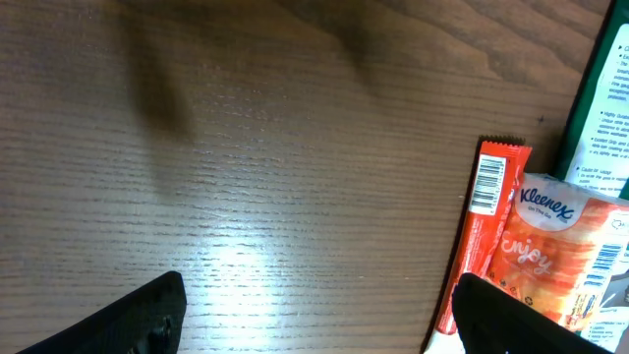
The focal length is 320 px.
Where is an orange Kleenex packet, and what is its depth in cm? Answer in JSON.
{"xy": [562, 247], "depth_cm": 16.7}
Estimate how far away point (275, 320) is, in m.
0.18
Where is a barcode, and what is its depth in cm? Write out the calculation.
Position in the image: (489, 172)
Opposite edges: (482, 213), (493, 156)
Size in the image = sqrt((493 - 482)^2 + (213 - 156)^2) = 58 px
Actual size ≈ 3.3 cm
Depth = focal length * actual size / size in the image = 320 * 3.3 / 58 = 18.2 cm
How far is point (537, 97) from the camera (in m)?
0.18
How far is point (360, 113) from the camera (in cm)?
15.3
